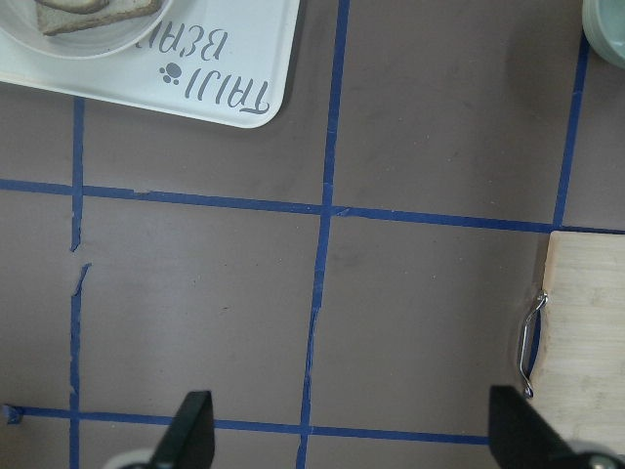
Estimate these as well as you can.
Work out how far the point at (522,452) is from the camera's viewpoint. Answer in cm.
The camera is separated from the point at (522,452) by 12.1 cm.
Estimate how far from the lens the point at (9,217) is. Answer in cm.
Measured from the camera, the point at (9,217) is 44.1 cm away.
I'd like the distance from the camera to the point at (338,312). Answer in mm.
Measured from the camera, the point at (338,312) is 468 mm away.
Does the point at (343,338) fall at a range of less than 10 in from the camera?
no
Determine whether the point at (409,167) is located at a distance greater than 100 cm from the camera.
no
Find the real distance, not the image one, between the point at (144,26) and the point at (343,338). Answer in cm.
Between the point at (144,26) and the point at (343,338), the distance is 35.7 cm.
